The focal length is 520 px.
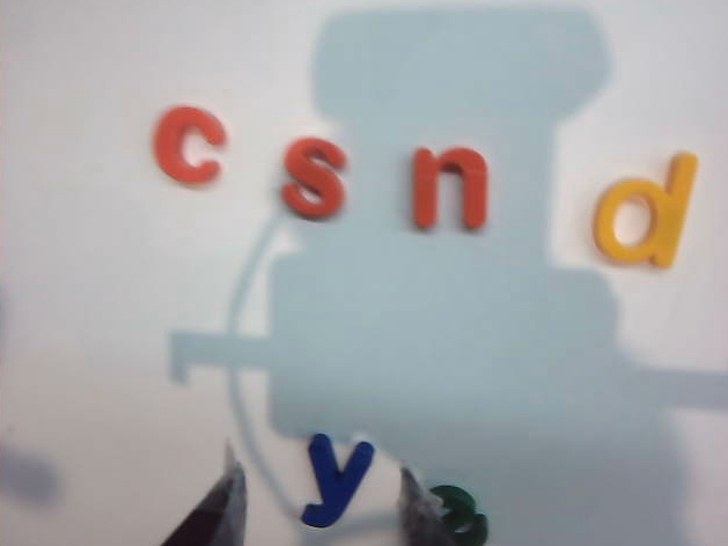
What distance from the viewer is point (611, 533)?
171mm

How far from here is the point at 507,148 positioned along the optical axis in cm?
15.5

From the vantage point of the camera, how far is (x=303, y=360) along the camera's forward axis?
0.590ft

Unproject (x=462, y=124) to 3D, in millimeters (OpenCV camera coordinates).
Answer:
(29, -44, 156)

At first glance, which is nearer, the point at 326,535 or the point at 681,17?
the point at 681,17

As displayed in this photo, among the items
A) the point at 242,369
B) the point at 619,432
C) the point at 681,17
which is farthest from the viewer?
the point at 242,369

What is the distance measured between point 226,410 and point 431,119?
0.122 meters

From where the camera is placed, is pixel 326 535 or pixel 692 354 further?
pixel 326 535

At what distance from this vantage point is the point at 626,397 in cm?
16.2

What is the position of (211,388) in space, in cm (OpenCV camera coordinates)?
(-5.4, 4.1, 18.8)

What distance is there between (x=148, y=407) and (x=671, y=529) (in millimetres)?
182

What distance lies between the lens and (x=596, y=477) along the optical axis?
169mm

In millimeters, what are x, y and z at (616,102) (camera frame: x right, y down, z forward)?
(71, -48, 148)

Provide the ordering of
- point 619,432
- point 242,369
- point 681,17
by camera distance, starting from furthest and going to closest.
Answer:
point 242,369, point 619,432, point 681,17

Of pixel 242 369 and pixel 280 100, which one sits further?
pixel 242 369

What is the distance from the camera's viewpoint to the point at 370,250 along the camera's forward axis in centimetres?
16.9

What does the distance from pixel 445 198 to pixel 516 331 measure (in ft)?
0.156

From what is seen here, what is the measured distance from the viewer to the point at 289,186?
0.548 feet

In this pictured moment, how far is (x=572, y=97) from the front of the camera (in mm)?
150

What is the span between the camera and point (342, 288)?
17.3 centimetres

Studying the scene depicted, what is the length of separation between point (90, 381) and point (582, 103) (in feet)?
0.629

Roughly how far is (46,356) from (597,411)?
0.195 m

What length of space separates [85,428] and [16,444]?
0.110 feet
